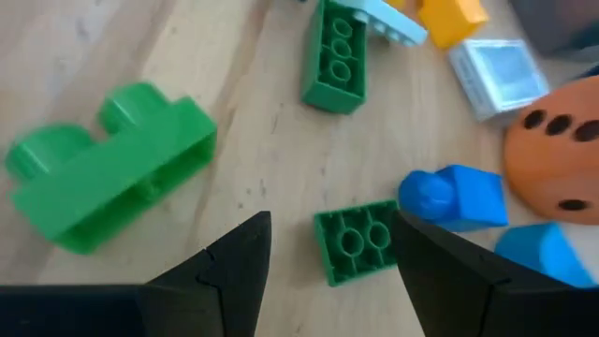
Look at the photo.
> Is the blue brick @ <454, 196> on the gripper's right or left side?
right
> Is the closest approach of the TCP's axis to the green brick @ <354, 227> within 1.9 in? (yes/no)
yes
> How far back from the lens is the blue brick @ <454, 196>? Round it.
7 in
